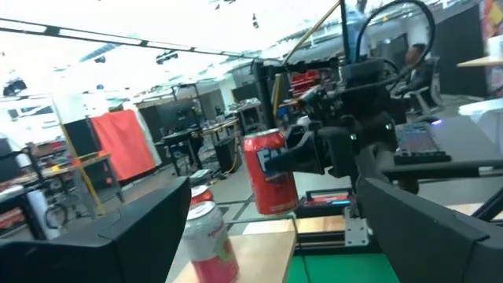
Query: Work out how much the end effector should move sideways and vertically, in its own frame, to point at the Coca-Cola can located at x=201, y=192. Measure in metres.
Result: left by 0.105 m, then down by 0.185 m
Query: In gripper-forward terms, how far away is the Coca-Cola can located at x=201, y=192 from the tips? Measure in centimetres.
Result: approx. 30.5 cm
